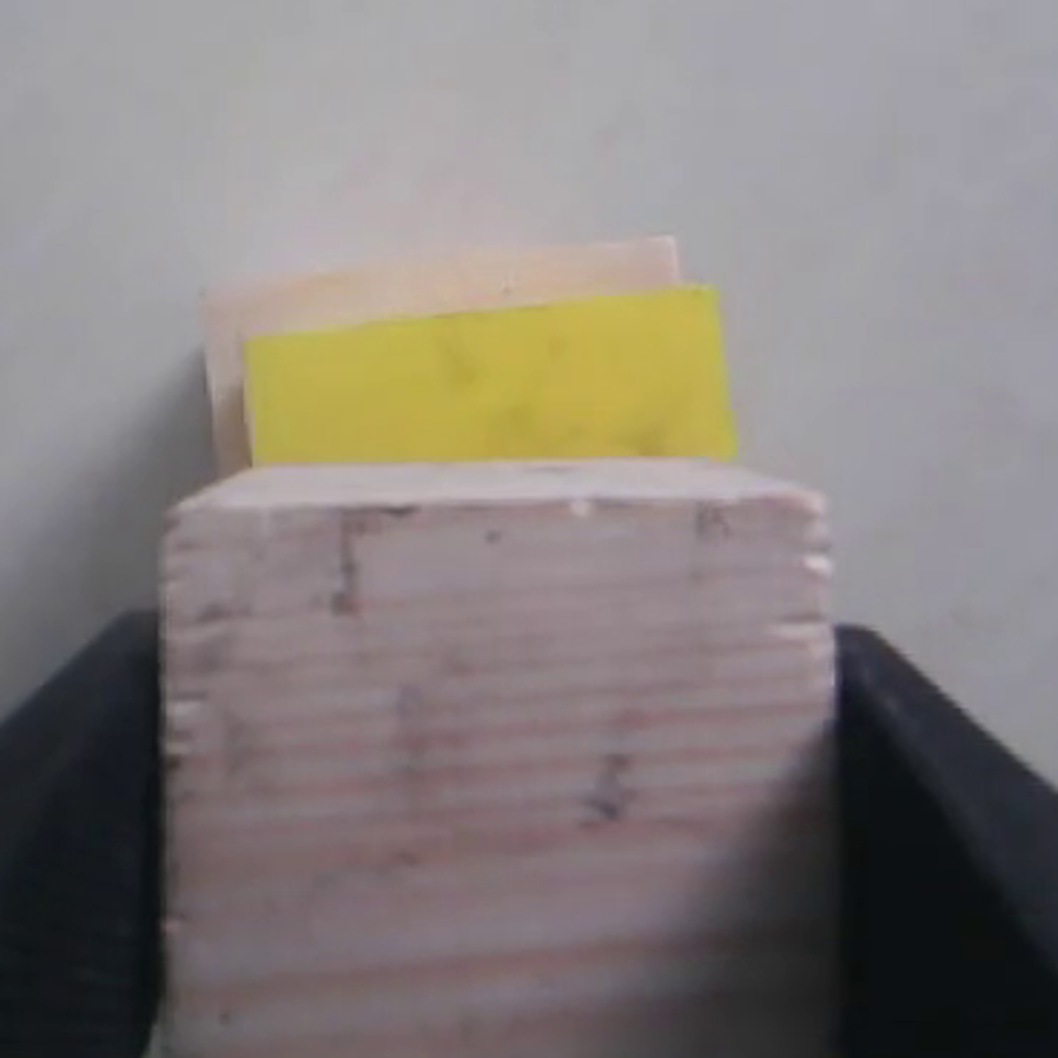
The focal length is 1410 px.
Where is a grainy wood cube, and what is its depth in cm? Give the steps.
Position in the image: (497, 712)
Opposite edges: (167, 778), (830, 778)
Span in the image = 830 - 167 = 663 px
Actual span ≈ 4.7 cm
Depth = focal length × actual span / span in the image = 1410 × 4.7 / 663 = 10.0 cm
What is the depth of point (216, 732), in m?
0.099
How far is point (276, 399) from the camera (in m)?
0.171
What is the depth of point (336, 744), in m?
0.100
